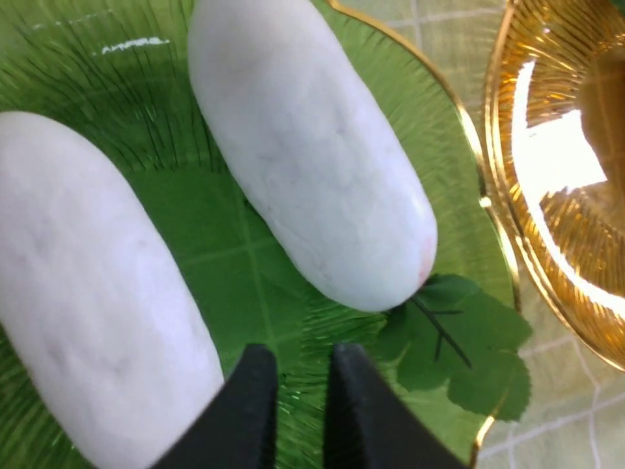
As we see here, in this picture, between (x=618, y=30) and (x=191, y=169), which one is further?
(x=618, y=30)

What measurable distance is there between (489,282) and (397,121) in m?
0.071

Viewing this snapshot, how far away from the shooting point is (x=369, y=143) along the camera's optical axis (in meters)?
0.195

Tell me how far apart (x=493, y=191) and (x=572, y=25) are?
110mm

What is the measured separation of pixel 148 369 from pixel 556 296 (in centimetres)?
16.5

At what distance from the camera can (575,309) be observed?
25.5 centimetres

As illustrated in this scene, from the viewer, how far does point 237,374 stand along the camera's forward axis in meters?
0.098

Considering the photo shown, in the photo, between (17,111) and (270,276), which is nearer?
(17,111)

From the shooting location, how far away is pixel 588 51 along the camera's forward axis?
0.294 m

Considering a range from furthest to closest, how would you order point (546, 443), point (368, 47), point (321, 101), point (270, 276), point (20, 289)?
point (546, 443), point (270, 276), point (368, 47), point (321, 101), point (20, 289)

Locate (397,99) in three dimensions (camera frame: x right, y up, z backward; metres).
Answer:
(0.032, 0.050, -0.222)

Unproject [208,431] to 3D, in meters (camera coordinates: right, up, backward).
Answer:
(-0.014, -0.027, -0.081)

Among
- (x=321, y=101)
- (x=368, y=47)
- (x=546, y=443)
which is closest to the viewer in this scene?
(x=321, y=101)

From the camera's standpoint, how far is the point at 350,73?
19.7cm

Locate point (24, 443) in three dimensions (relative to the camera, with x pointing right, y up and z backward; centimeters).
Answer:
(-10.0, -7.3, -20.0)

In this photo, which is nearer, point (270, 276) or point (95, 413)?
point (95, 413)

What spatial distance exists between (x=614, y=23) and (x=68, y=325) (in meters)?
0.285

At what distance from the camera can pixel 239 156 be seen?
20.0cm

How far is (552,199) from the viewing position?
0.285 metres

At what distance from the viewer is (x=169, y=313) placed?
17.6 cm

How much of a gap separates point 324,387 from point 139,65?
14.3cm

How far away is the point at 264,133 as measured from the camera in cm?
19.1

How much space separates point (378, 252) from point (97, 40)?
4.59 inches
